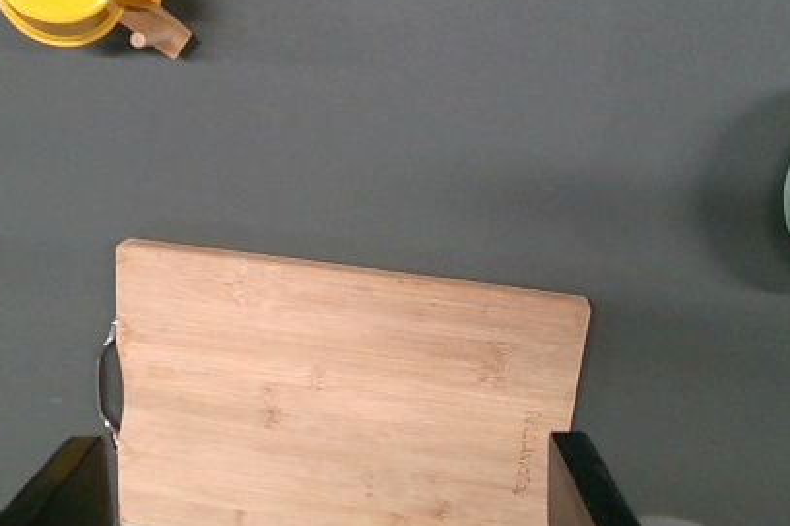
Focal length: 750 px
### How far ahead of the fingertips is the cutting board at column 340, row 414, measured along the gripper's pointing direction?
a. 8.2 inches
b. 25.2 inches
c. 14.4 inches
c.

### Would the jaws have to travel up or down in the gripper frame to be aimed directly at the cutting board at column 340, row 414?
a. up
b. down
b.

